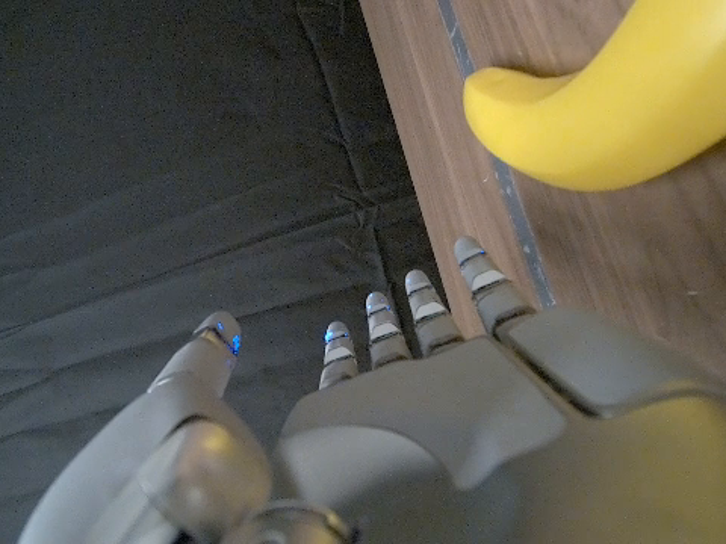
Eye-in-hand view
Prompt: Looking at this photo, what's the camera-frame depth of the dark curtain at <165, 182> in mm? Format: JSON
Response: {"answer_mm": 564}

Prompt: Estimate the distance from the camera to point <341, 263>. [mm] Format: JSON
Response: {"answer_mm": 530}

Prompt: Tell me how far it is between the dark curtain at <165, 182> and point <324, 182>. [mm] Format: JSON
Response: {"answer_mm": 279}

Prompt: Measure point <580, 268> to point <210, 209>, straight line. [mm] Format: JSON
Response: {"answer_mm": 532}

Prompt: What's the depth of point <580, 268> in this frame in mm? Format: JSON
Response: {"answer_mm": 180}

